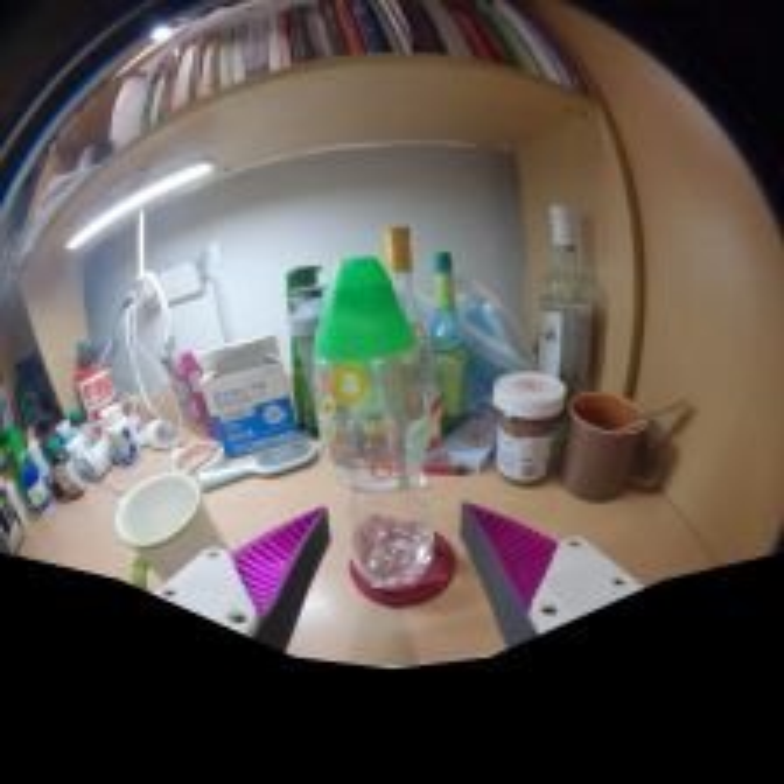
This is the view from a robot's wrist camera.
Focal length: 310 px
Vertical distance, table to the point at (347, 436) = 15.3 cm
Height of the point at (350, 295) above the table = 22.2 cm
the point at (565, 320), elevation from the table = 16.9 cm
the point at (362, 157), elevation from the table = 48.0 cm
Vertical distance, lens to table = 23.3 cm
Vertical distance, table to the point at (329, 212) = 36.2 cm
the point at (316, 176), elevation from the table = 45.0 cm
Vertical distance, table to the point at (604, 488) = 2.0 cm
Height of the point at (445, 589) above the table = 0.0 cm
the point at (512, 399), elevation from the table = 10.4 cm
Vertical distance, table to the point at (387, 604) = 0.0 cm
